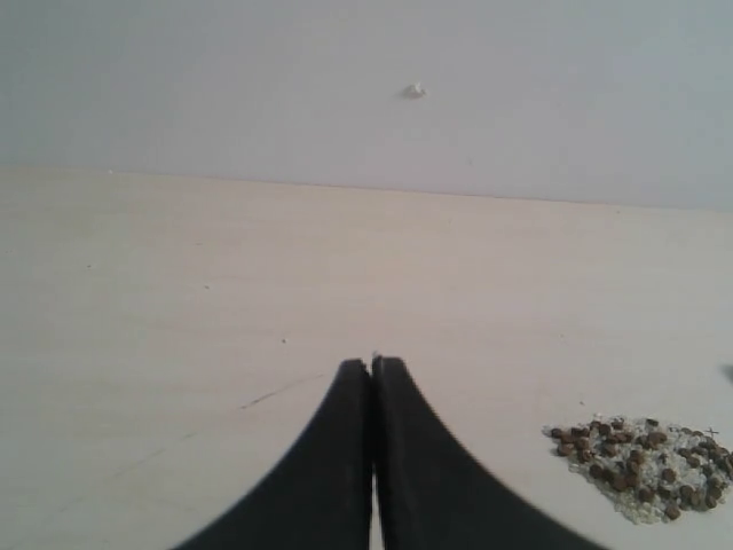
<question>From this vantage point, how far off is point <536, 94>? Use centimetres. Roughly is fine.</question>
<answer>65 cm.</answer>
<question>From this vantage point, how far off is point <379, 93>? Use centimetres. Roughly is fine.</question>
<answer>64 cm.</answer>
<question>From this vantage point, how far off is point <685, 424>? Use centimetres. Roughly is fine.</question>
<answer>40 cm.</answer>
<question>From this vantage point, how far off is point <631, 64>? Use centimetres. Roughly is fine.</question>
<answer>65 cm.</answer>
<question>From this vantage point, how far off is point <380, 331>? Use centimetres. Roughly is fine.</question>
<answer>46 cm.</answer>
